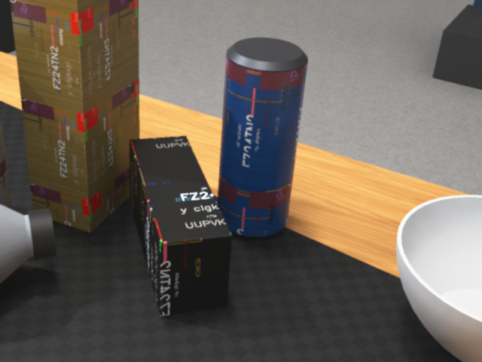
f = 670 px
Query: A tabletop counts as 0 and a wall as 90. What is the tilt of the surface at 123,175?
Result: ~90 degrees
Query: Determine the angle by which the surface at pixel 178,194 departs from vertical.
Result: ~90 degrees
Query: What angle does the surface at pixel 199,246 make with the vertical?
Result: ~0 degrees
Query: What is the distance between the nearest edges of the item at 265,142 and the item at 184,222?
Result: ~0.016 m
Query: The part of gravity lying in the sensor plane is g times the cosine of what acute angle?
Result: ~31 degrees
